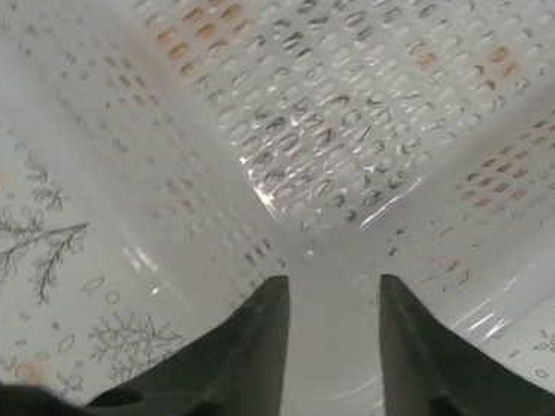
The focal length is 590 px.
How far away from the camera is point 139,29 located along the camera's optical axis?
11.65 inches

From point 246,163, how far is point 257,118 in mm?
23

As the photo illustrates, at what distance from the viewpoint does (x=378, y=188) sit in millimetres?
291

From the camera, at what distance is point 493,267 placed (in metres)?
0.190

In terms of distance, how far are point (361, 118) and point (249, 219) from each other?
2.96 inches

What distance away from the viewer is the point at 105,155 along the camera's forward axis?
0.661ft

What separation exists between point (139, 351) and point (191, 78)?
0.137 m

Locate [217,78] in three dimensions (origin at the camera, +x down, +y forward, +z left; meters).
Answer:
(-0.064, 0.294, 0.029)

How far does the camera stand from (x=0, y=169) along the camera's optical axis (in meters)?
0.299

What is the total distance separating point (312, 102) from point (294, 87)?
1.2 cm

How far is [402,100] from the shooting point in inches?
11.48

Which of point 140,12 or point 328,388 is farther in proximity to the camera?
point 140,12

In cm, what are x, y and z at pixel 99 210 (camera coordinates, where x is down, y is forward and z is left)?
(0.1, 19.4, 5.7)

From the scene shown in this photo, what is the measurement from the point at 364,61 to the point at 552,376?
0.188 meters

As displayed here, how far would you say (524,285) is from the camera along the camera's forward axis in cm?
18.3

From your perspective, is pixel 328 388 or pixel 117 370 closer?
pixel 328 388

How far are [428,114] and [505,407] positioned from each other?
241 mm

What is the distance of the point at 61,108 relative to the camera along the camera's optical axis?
7.82 inches

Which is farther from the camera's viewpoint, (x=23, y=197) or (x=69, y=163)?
(x=23, y=197)

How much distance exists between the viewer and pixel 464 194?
26.5cm

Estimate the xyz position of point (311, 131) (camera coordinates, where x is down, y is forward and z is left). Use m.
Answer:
(-0.038, 0.293, -0.017)
